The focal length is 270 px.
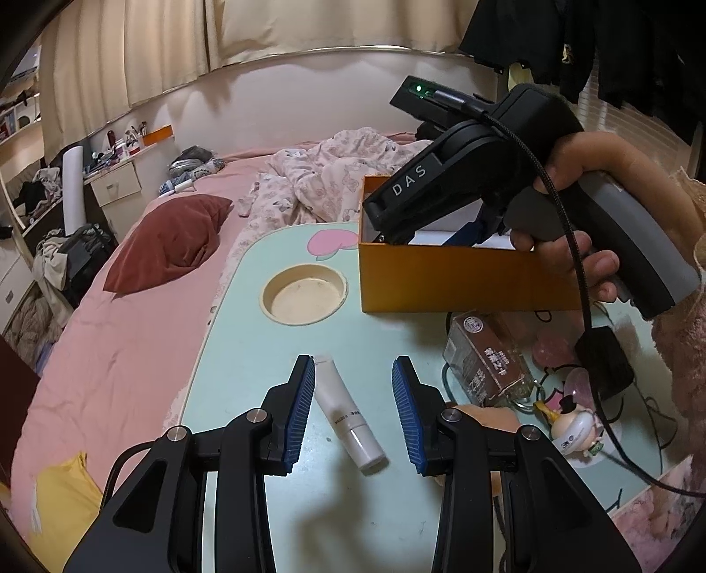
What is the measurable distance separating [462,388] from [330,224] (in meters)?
0.24

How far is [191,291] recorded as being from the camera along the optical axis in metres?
0.61

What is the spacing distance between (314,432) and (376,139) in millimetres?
1091

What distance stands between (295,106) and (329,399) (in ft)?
4.84

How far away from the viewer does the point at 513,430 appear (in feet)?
0.37

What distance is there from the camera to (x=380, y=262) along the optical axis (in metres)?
0.18

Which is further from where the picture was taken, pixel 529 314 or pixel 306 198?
pixel 306 198

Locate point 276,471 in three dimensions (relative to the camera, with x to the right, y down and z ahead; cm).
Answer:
(-2.2, 5.1, 6.4)

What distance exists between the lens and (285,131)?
4.085 ft

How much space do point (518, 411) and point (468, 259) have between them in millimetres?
113

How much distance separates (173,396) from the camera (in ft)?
1.34

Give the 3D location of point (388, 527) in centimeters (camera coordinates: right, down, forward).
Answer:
(2.0, 12.6, 10.7)

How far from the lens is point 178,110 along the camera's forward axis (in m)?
1.04

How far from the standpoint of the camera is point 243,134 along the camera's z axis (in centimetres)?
122.9

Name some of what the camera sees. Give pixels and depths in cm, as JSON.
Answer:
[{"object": "bench", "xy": [247, 353], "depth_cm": 19.7}]

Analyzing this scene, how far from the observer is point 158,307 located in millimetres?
573

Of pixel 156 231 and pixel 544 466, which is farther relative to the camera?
pixel 156 231

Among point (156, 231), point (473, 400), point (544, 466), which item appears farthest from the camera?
point (156, 231)
